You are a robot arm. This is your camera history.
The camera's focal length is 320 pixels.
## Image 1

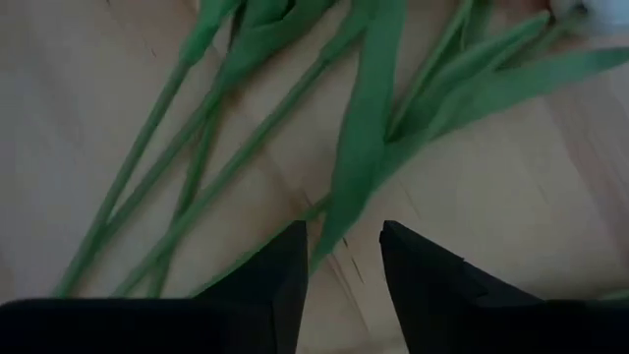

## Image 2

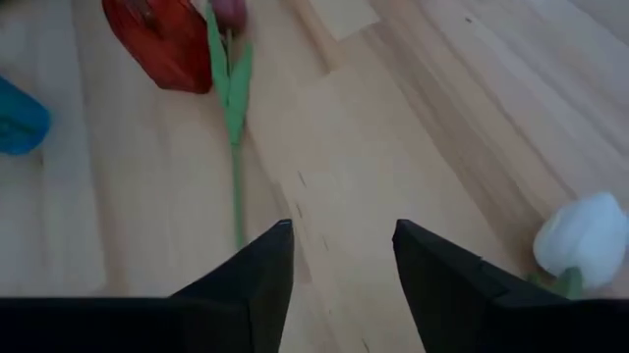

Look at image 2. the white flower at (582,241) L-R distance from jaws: Right by 12 cm
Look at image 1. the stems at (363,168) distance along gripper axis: 2 cm
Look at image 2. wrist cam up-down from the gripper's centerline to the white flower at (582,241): Down by 3 cm
